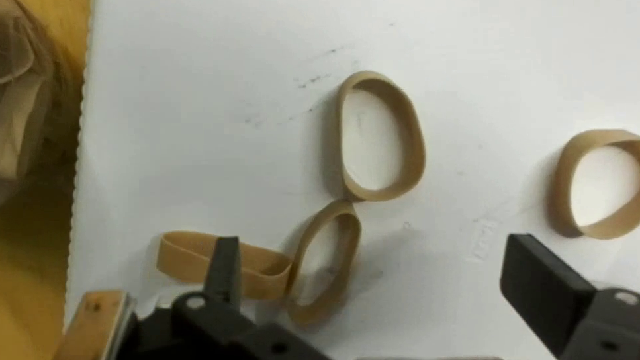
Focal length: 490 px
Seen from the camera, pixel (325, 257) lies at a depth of 20.8 cm.
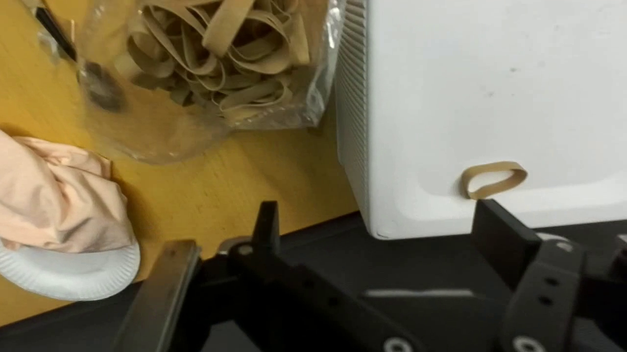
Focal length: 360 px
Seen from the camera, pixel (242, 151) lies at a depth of 46.4 cm.
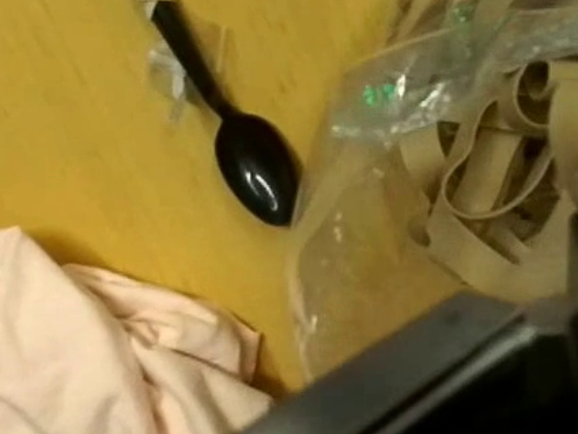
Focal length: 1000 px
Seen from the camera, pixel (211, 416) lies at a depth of 50.0 cm.
